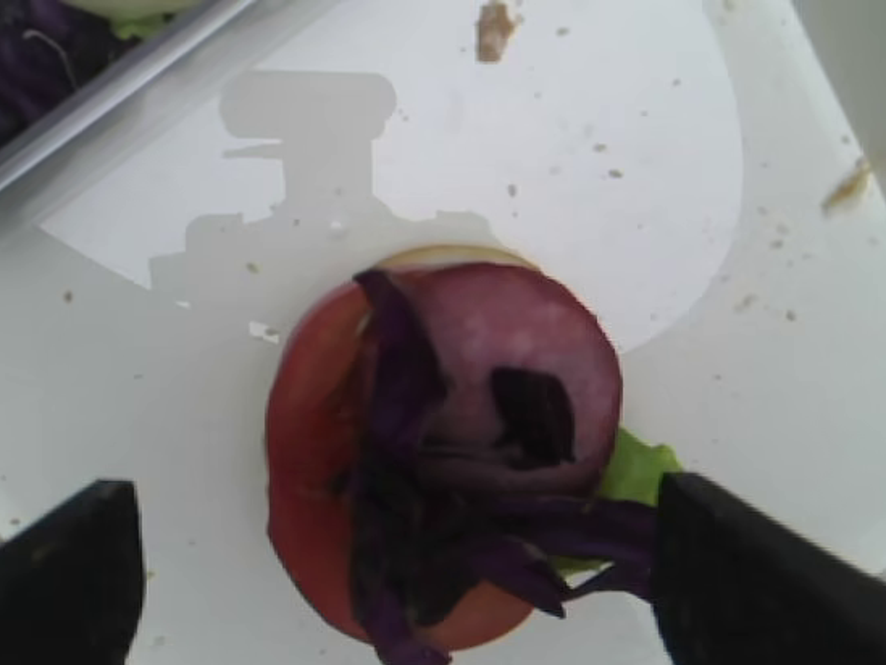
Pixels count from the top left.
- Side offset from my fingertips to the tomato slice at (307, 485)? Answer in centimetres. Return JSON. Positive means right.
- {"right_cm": -2.0}
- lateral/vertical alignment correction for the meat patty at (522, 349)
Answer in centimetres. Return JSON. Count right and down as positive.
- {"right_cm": 2.5, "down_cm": -1.2}
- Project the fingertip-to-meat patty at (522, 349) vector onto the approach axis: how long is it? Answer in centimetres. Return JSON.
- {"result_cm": 4.7}
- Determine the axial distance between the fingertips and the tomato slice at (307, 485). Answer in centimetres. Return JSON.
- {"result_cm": 5.2}
